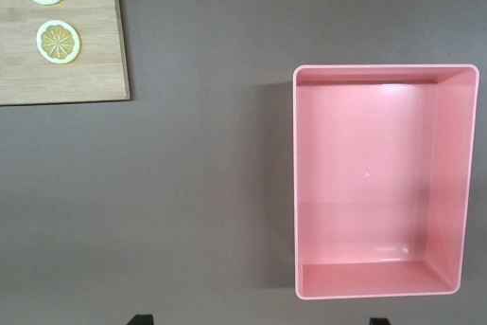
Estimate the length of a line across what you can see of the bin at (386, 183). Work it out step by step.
Real span ≈ 32.2 cm
Edges: (386, 65), (386, 296)
Apparent span = 296 - 65 = 231 px
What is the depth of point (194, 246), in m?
0.606
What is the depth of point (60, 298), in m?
0.614
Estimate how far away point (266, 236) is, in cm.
60.7
